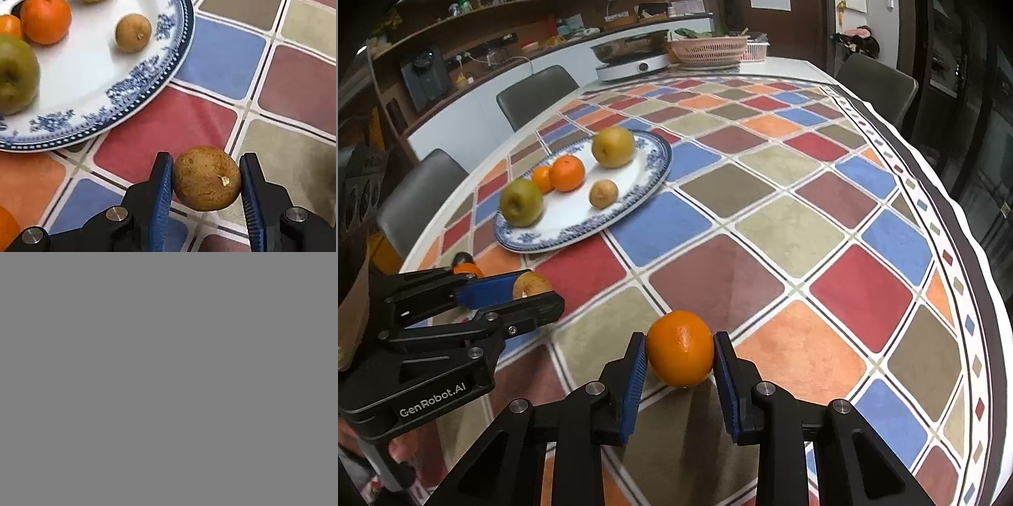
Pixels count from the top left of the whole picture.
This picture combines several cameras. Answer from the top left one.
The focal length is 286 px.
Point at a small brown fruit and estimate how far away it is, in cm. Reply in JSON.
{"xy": [134, 32], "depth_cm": 18.1}
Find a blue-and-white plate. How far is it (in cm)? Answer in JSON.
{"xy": [159, 71], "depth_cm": 17.7}
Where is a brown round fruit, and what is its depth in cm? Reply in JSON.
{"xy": [207, 178], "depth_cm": 10.4}
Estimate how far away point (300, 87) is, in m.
0.20
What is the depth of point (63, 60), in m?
0.19
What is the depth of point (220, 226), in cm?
13.7
